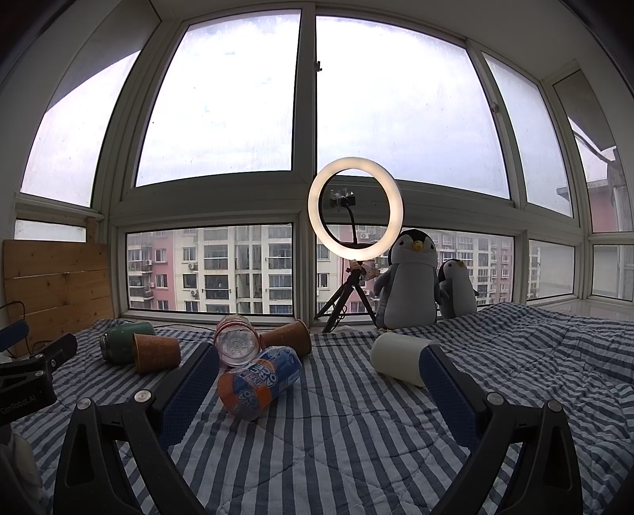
Could you estimate how far the spot at (190, 318) is from the camera? Tell me briefly. Maybe 71.5 centimetres.
distance camera the spot at (228, 380)
Tell me briefly. Estimated at 25.2 centimetres.
Please tell me the depth of the spot at (220, 105) as seen from the camera. Tell me briefly. The depth is 66.3 centimetres.
